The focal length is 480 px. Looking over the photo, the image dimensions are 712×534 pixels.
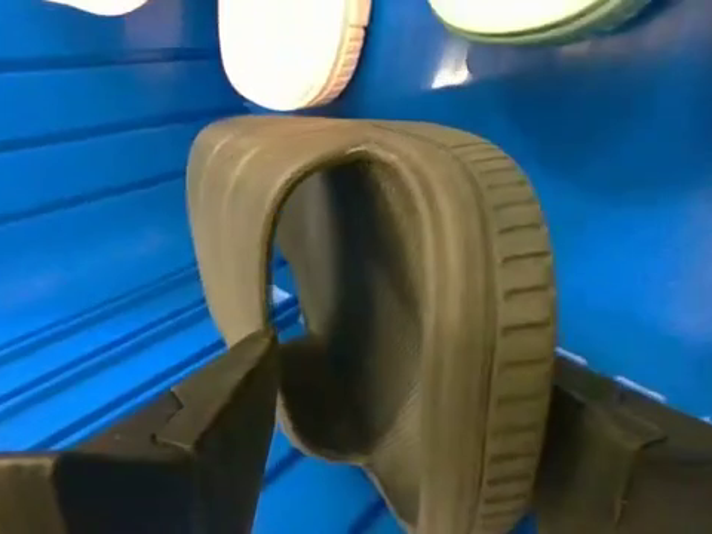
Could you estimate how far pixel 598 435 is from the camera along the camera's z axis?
68mm

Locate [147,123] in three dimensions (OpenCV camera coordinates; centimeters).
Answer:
(-9.2, -6.3, 20.9)

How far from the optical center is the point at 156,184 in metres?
0.217

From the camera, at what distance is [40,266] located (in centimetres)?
18.7

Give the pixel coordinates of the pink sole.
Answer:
(292, 52)

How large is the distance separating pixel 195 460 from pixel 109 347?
0.168m

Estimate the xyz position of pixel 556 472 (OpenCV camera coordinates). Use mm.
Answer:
(33, 33, 79)

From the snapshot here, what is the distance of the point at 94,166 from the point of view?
0.642 feet

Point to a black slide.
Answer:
(393, 341)

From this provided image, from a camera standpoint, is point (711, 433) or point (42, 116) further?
point (42, 116)

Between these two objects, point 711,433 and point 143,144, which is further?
point 143,144

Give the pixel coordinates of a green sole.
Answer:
(527, 17)

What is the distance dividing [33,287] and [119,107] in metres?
0.081

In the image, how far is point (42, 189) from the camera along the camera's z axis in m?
0.183

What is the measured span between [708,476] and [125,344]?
20.5cm

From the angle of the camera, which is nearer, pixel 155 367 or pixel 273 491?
pixel 273 491

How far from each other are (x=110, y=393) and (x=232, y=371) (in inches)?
5.24

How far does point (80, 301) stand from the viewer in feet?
0.651

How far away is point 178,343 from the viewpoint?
0.210 meters

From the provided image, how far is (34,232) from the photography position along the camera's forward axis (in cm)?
18.4
